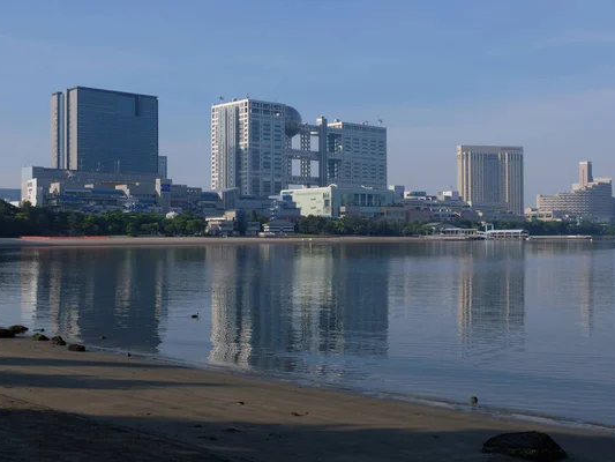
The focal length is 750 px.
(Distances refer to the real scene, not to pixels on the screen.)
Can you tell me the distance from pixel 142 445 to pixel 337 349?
41.0 ft

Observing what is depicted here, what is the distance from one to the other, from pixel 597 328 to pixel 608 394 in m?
11.4

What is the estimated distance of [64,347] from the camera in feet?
63.4

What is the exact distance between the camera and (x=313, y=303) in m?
34.0

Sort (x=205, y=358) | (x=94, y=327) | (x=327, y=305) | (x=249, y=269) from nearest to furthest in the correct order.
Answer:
(x=205, y=358) → (x=94, y=327) → (x=327, y=305) → (x=249, y=269)

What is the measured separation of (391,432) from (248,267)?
174 ft

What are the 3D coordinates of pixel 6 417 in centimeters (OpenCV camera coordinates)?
(-401, 248, 1011)

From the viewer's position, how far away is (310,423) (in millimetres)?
11258

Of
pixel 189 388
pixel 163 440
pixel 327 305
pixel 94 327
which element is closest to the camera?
pixel 163 440

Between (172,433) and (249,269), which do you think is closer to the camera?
(172,433)

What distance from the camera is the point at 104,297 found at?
3611 cm

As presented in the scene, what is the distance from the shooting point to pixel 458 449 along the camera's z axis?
33.4ft

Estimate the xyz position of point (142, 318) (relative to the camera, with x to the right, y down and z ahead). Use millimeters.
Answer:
(-6186, 3270, 28379)

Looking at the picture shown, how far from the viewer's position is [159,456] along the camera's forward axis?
8.60 meters

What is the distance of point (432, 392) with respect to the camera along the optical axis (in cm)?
1550

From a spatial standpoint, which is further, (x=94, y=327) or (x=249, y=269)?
(x=249, y=269)

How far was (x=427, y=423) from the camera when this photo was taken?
38.7ft

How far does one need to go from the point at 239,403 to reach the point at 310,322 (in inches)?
579

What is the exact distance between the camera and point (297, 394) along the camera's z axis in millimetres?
14076

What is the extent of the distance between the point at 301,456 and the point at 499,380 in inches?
349

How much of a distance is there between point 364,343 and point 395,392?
7106mm

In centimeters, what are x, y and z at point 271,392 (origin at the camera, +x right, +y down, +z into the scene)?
(-67, 302, 1415)

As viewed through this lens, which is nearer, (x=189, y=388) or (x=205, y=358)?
(x=189, y=388)
